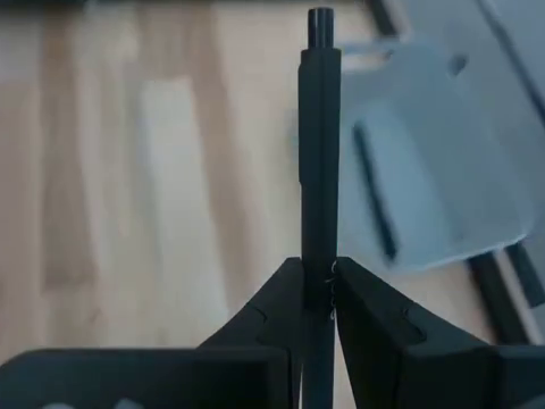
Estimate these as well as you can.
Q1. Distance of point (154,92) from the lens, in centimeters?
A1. 35.1 centimeters

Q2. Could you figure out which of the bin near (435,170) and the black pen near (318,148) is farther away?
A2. the bin

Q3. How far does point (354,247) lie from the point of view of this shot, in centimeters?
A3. 32.5 centimeters

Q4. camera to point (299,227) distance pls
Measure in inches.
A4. 12.8 inches

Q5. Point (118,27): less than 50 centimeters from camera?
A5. yes

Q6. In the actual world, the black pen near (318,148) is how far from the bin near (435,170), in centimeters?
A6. 30.1 centimeters

